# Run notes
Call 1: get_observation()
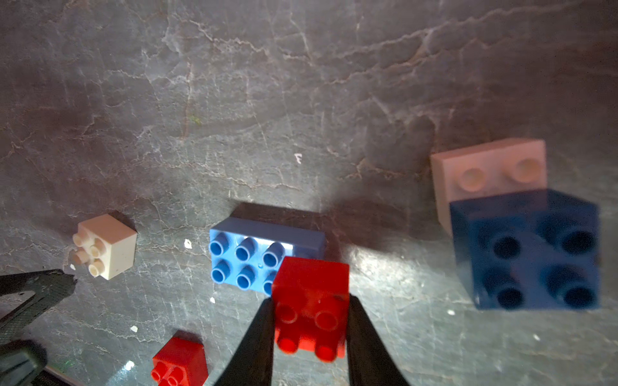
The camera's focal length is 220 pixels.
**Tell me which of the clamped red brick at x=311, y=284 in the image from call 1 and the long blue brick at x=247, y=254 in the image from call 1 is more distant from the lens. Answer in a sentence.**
I'd go with the long blue brick.

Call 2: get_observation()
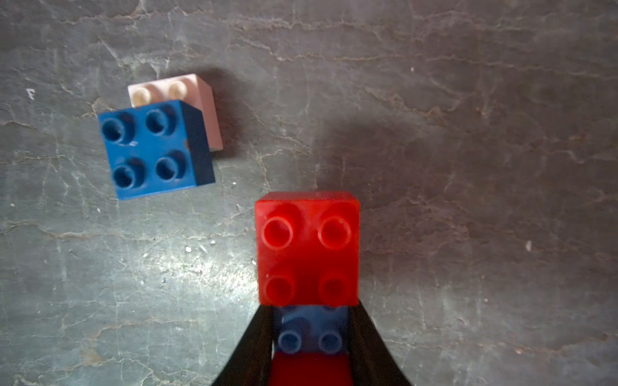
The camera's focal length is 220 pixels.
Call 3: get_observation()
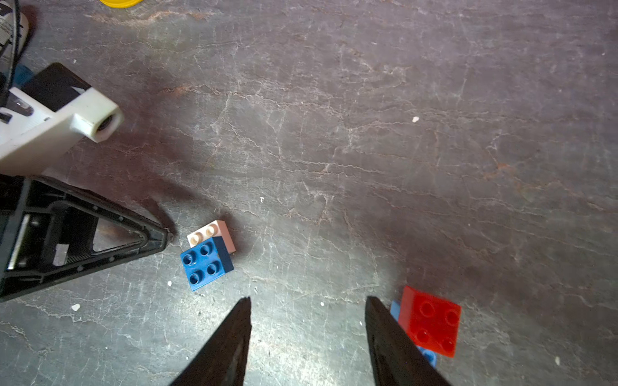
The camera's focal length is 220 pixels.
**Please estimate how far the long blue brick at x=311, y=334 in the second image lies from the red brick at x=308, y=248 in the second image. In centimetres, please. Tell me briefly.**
Close to 3.7 cm.

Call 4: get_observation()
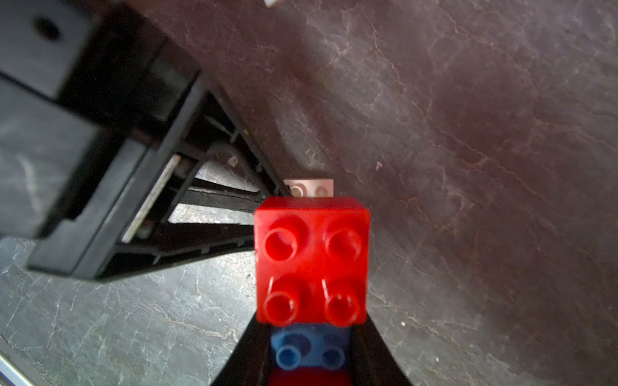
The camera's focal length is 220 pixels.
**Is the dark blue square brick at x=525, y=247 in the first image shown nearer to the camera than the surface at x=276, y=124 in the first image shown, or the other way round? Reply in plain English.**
The dark blue square brick at x=525, y=247 in the first image shown, it seems.

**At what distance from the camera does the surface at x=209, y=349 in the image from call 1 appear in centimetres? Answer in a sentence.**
It's about 17.7 cm away.

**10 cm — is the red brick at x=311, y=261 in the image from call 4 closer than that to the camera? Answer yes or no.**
Yes.

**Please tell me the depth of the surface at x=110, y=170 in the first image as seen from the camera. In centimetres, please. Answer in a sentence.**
The depth is 16.2 cm.

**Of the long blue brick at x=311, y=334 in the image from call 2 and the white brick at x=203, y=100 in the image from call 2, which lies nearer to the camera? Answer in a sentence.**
The nearer one is the long blue brick.

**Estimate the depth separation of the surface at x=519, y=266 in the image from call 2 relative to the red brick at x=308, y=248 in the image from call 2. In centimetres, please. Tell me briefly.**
Roughly 6.7 cm.

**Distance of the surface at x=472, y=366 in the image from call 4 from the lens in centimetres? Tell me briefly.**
Estimated at 16.8 cm.

